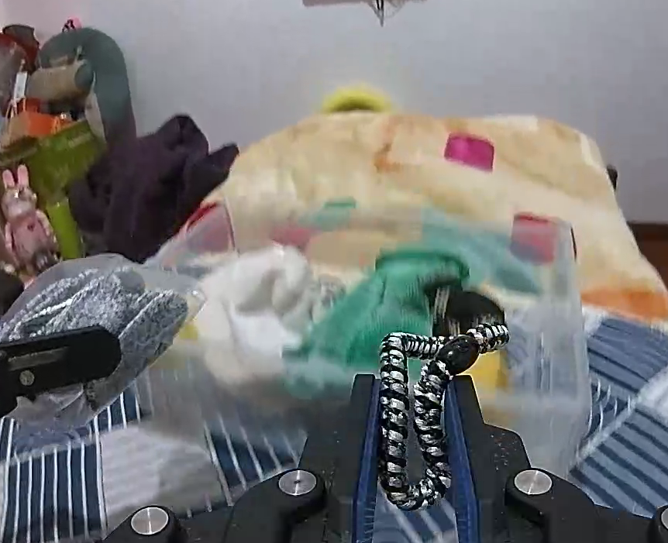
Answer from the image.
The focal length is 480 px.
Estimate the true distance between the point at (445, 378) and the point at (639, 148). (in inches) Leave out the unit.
65.6
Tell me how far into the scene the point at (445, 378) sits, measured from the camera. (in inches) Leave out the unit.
4.6
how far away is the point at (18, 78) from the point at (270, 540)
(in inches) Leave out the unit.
79.5
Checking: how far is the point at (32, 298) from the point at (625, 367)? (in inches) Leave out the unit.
11.7
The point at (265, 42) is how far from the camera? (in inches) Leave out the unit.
58.5
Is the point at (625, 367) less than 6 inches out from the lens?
no
